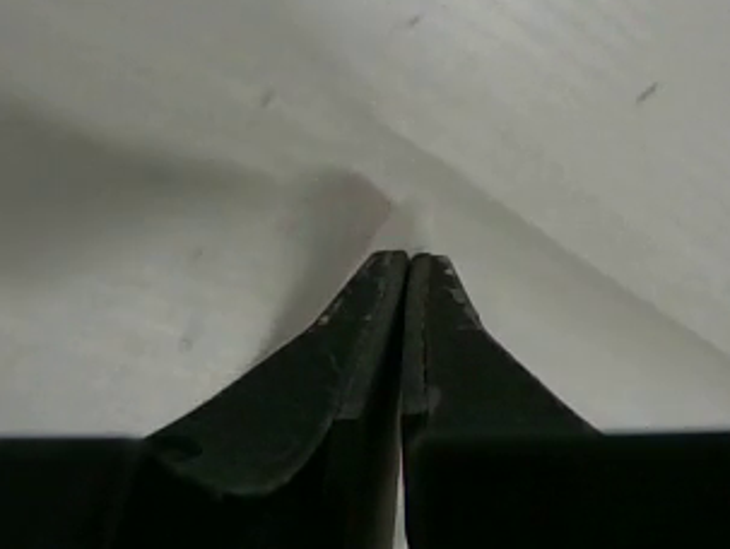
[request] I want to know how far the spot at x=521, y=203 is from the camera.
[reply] 18.4 centimetres.
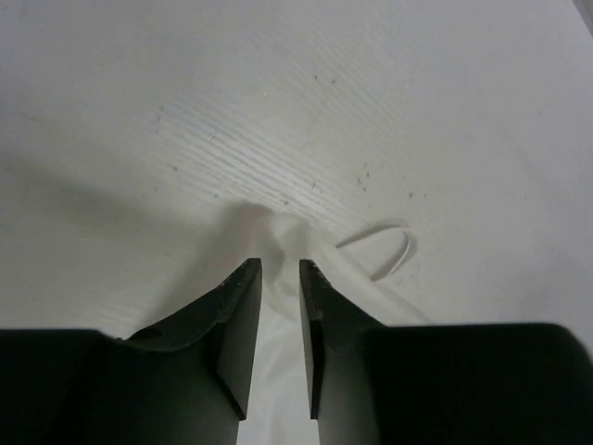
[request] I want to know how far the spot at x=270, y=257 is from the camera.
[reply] 20.5 centimetres.
